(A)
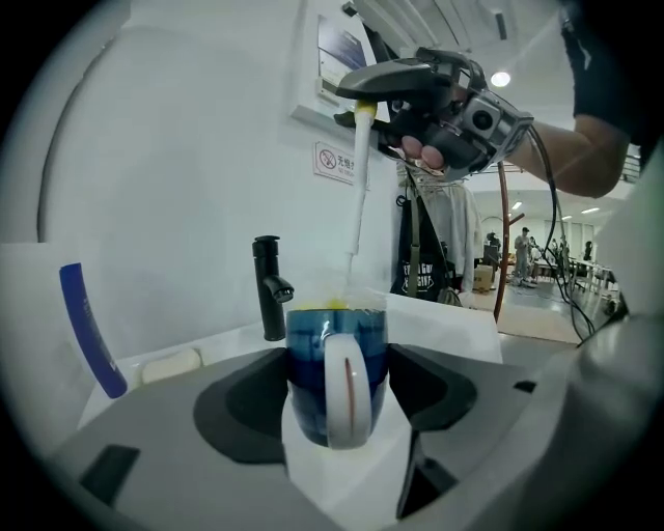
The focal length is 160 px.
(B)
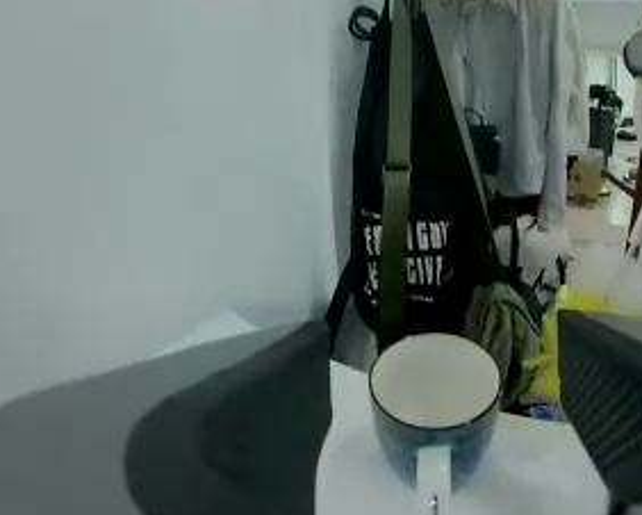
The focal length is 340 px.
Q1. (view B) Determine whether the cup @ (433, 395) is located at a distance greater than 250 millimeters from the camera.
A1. Nope

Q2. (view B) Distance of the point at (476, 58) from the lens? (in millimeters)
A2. From the lens, the point at (476, 58) is about 840 millimeters away.

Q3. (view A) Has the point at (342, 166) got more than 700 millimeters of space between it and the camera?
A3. Nope

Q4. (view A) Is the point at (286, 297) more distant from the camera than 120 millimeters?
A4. Yep

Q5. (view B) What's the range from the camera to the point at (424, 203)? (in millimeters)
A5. In camera coordinates, the point at (424, 203) has a depth of 426 millimeters.

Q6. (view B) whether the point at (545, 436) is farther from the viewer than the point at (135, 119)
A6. Nope

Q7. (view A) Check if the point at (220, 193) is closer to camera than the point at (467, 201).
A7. Yep

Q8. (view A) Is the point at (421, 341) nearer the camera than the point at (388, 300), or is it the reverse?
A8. Of the point at (388, 300) and the point at (421, 341), the one nearer the lens is the point at (421, 341).

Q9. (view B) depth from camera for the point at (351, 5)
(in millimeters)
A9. From the look of it, the point at (351, 5) is 414 millimeters from the camera.

